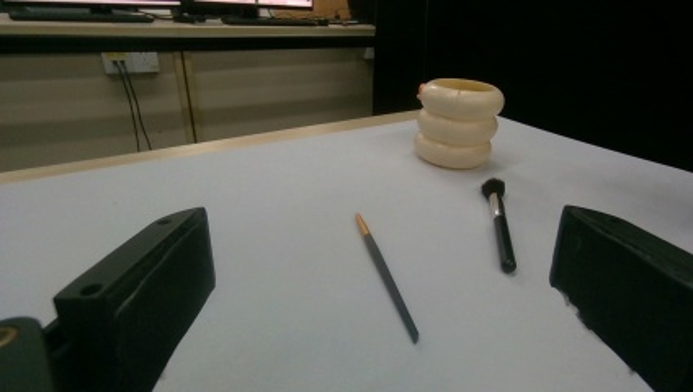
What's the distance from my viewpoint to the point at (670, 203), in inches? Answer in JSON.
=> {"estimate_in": 15.8}
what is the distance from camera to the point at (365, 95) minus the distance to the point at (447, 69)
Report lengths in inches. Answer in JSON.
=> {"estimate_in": 27.5}
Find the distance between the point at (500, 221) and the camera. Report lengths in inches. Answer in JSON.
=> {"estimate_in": 13.0}
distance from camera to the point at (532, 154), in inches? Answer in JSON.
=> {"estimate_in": 20.6}
